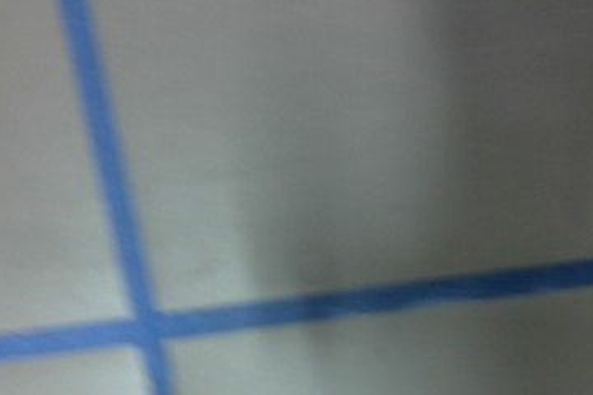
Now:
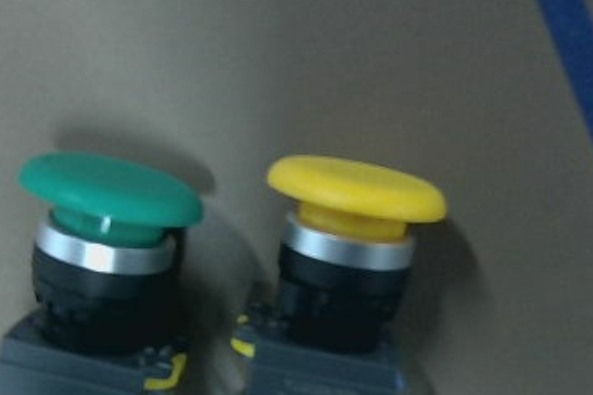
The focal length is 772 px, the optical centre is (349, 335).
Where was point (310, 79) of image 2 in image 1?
out of view
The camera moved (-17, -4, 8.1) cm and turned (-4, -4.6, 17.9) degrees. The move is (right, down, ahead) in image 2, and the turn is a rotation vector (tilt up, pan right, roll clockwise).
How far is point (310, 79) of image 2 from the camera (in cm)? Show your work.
In image 1: out of view, so can't triangulate
Depth: about 19.3 cm
